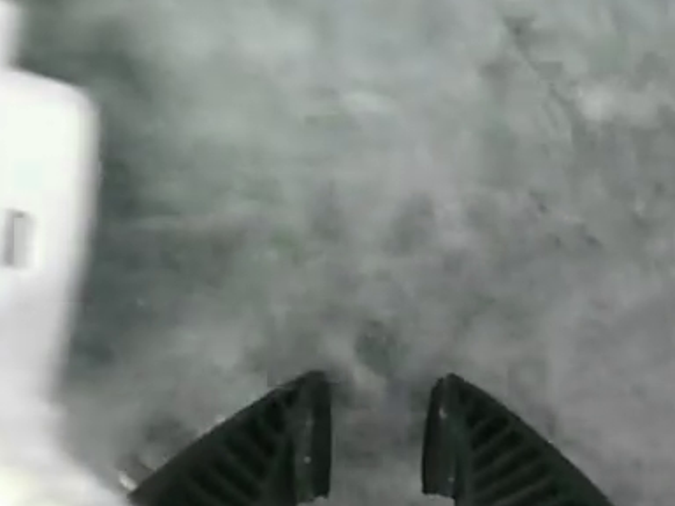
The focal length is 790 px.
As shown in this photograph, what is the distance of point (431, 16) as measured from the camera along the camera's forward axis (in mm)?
112

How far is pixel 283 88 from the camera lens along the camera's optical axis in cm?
11.3

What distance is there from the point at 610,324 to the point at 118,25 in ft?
0.28

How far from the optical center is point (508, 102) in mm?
115

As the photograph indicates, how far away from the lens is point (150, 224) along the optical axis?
11.7 cm

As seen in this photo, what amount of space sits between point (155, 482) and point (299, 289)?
35 mm

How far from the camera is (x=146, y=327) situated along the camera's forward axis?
4.76 inches

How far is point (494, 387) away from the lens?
127 millimetres

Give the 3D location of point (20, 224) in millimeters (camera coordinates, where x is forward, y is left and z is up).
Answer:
(97, 37, 3)

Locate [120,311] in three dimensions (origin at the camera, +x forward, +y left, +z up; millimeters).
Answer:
(120, 32, -9)

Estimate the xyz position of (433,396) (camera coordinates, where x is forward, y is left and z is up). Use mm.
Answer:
(123, -15, -22)

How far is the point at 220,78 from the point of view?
11.2 cm

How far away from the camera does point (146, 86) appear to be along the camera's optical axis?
0.368ft

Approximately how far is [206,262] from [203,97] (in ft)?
0.08

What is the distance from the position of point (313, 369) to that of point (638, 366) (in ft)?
0.17

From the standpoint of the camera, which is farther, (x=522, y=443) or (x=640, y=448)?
(x=640, y=448)

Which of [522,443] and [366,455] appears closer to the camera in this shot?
[522,443]

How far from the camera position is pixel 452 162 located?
117 mm

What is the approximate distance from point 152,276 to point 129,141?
2.0cm

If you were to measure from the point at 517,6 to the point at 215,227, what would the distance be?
5.4cm
